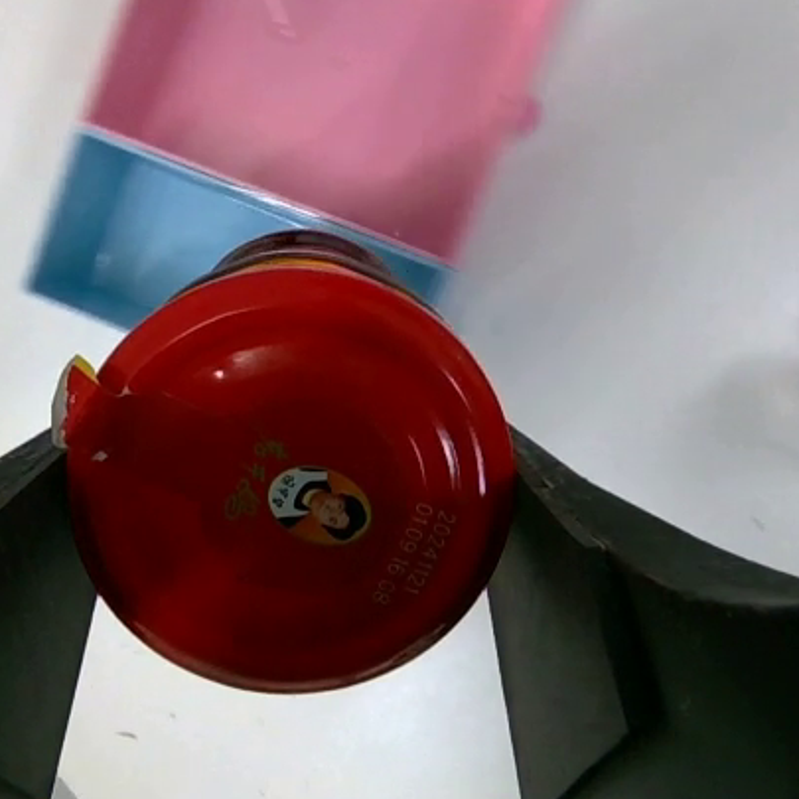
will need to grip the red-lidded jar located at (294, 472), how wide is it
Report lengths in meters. Best guess: 0.064 m.
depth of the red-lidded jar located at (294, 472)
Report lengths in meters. Looks like 0.111 m.
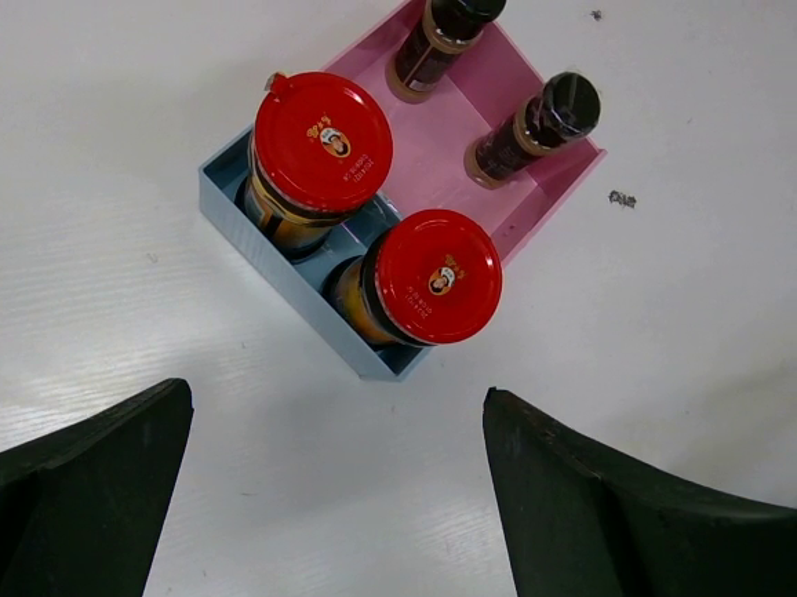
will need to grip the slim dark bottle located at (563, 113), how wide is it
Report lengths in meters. Best guess: 0.036 m.
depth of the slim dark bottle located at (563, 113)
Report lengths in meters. Looks like 0.325 m.
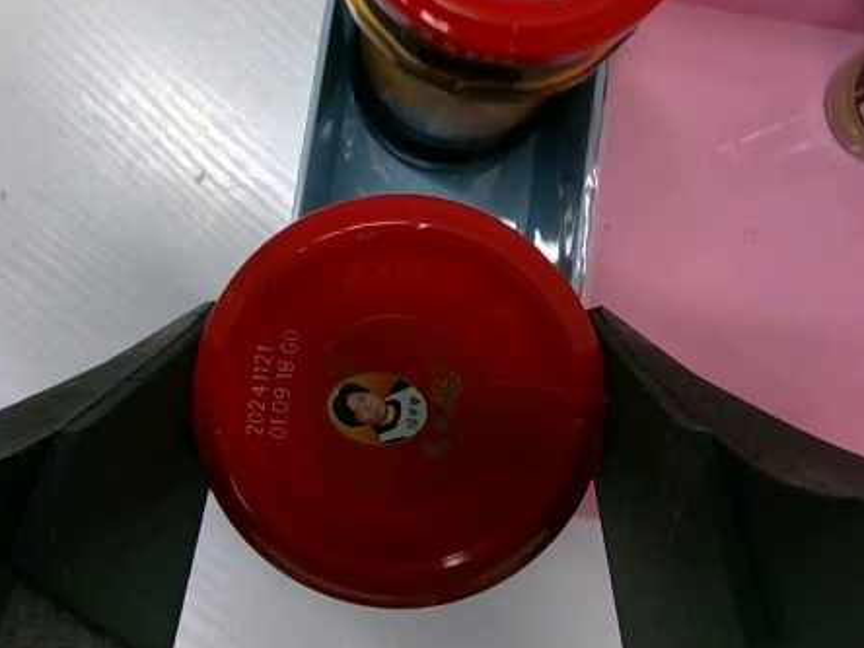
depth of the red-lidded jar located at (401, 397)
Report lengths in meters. Looks like 0.119 m.
